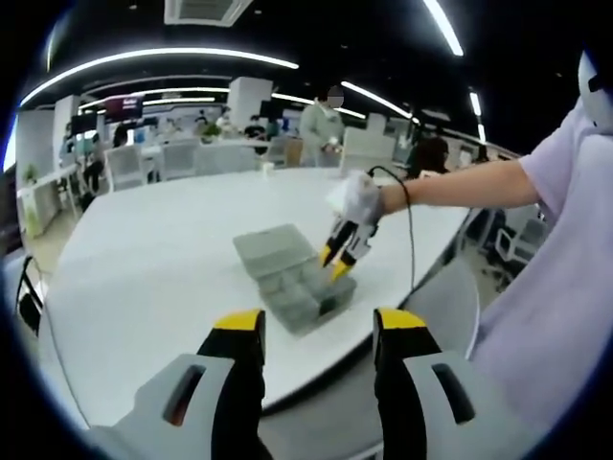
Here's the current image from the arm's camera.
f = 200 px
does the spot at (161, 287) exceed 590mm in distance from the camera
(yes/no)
No.

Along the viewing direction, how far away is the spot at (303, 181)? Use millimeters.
Close to 1215mm.

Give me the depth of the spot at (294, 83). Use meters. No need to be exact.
Its depth is about 4.71m.

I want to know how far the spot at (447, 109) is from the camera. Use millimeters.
Close to 3780mm.

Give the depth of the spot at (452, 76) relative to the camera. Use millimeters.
Roughly 2480mm from the viewpoint.

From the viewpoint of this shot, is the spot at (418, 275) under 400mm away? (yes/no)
No.

